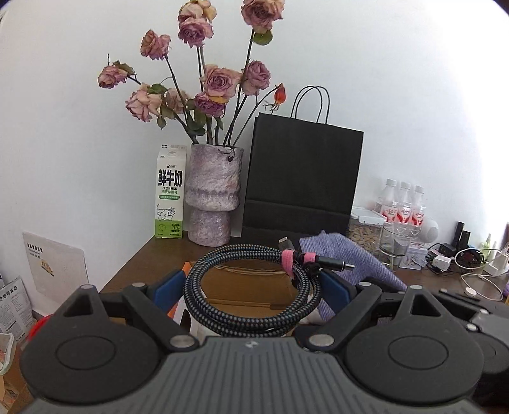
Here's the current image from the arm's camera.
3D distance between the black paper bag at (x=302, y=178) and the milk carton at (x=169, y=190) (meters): 0.316
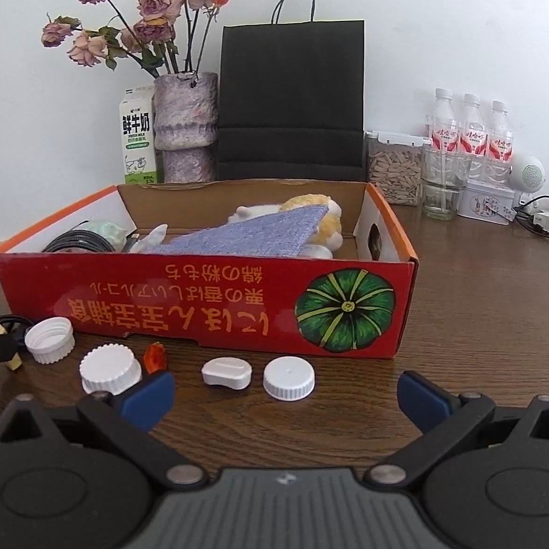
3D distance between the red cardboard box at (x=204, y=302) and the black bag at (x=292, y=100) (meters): 0.458
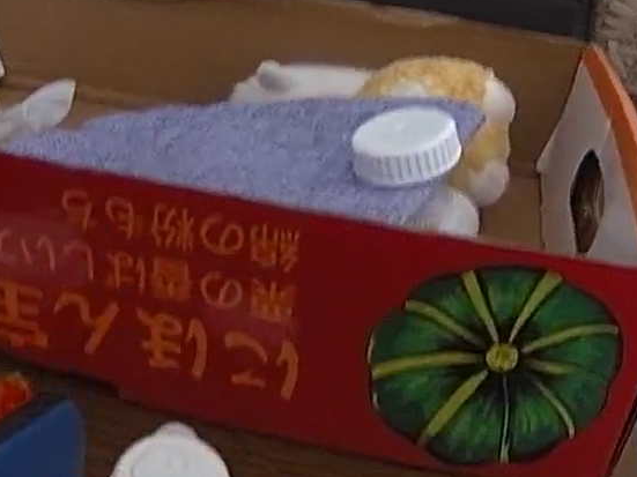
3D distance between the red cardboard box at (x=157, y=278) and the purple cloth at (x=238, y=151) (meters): 0.064
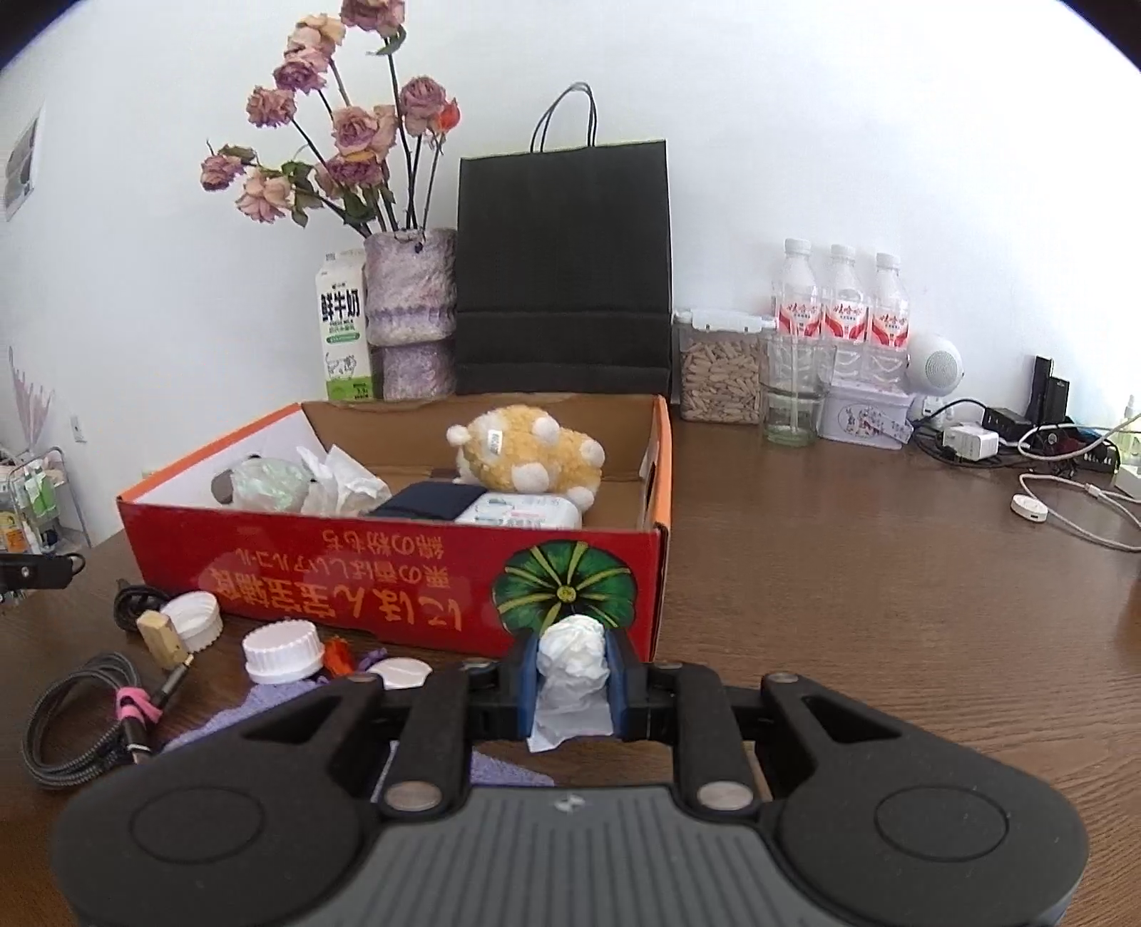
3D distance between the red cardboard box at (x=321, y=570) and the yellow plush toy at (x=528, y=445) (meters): 0.133
